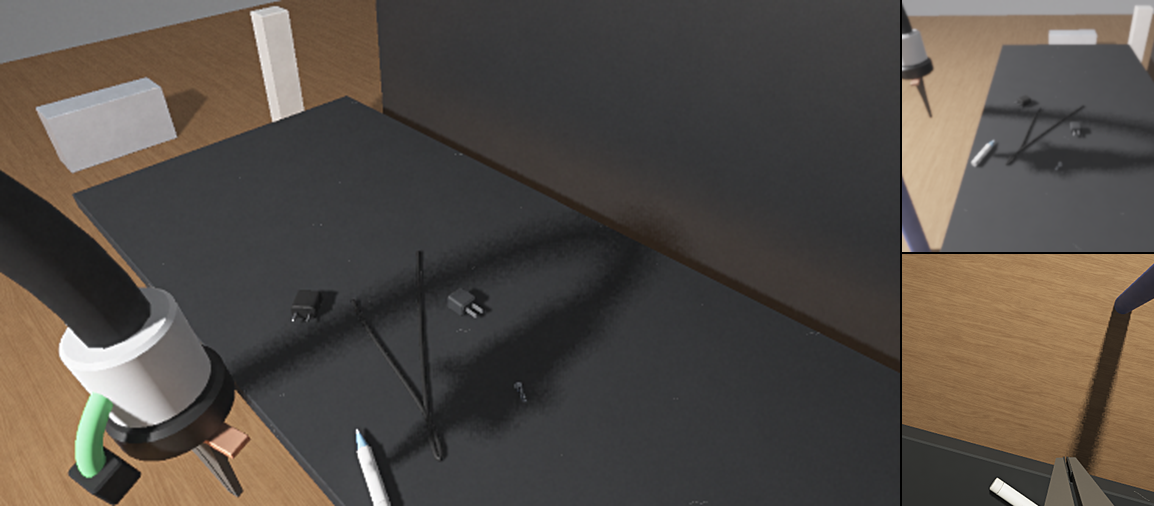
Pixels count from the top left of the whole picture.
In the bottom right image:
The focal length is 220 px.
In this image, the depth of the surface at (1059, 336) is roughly 44.5 in.
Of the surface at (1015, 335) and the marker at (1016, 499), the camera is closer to the marker at (1016, 499).
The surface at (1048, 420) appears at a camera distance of 47.3 in.
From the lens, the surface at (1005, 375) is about 47.3 in away.
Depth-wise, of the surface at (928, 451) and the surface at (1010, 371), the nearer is the surface at (928, 451).
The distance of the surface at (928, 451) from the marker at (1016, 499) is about 4.7 in.
